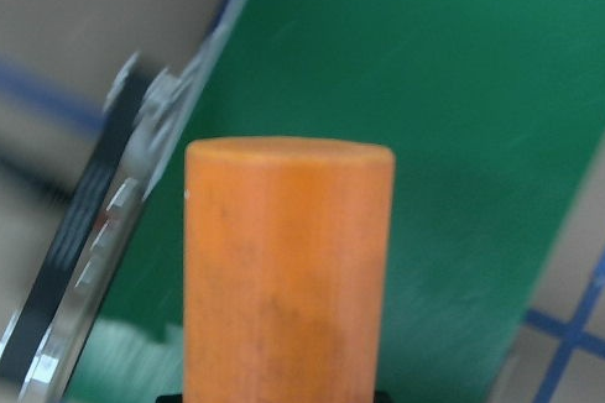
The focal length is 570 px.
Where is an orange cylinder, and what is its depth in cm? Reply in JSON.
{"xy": [285, 318], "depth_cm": 11.7}
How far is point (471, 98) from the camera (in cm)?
21.2
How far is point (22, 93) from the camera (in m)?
0.27
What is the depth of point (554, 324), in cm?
31.2
